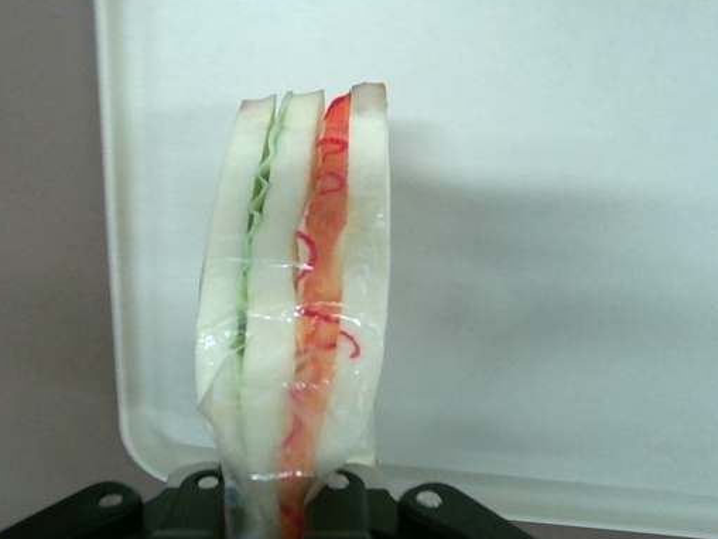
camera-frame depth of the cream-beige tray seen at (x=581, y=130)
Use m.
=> 0.235
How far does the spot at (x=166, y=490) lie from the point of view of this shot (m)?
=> 0.119
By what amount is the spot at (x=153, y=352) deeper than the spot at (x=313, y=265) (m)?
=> 0.129
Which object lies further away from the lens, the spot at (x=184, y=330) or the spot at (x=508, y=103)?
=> spot at (x=184, y=330)
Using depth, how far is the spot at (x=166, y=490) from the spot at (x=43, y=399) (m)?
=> 0.210
